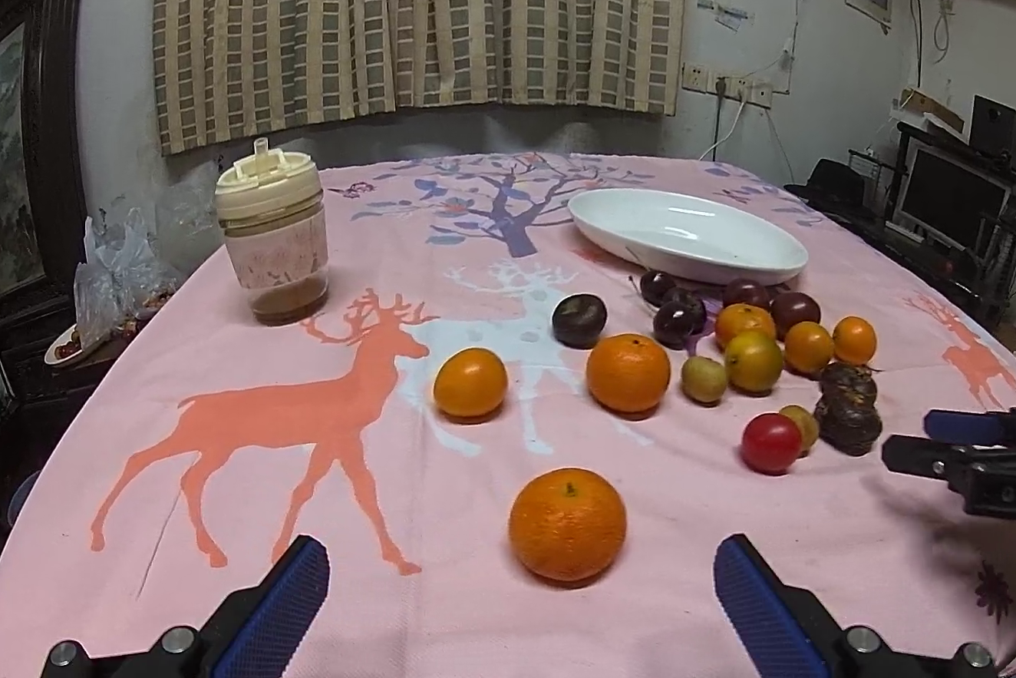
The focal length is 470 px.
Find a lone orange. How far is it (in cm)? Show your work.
Location: (568, 524)
Edge pixels: (540, 580), (594, 472)
Apparent size = sqrt((594 - 540)^2 + (580 - 472)^2) = 121 px
Actual size ≈ 4.4 cm
Distance from the camera = focal length * actual size / apparent size = 470 * 4.4 / 121 = 17.1 cm
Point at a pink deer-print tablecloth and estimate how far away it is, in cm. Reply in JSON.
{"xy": [451, 673], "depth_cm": 13.8}
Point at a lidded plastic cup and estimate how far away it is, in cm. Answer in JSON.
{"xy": [272, 235], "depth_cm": 27.6}
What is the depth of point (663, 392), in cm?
24.4
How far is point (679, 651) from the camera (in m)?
0.140
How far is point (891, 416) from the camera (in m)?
0.251
